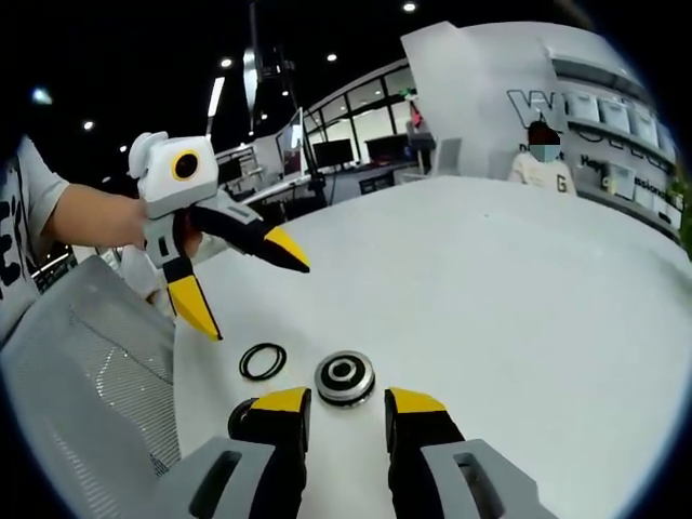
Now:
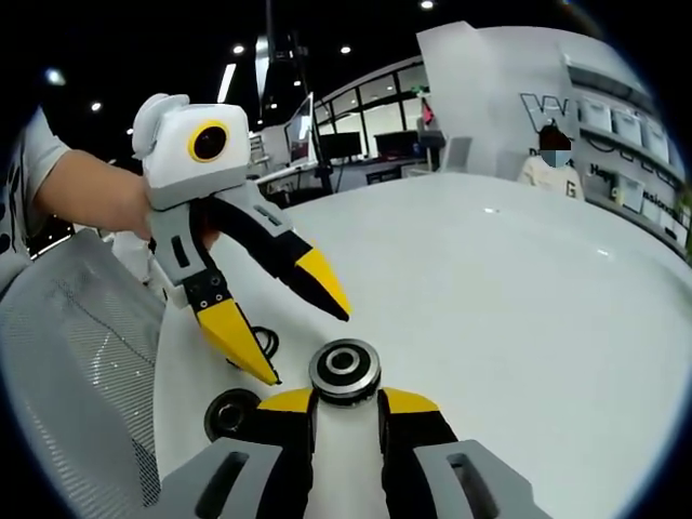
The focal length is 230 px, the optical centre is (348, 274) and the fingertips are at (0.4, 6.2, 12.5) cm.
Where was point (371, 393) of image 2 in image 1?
[366, 396]
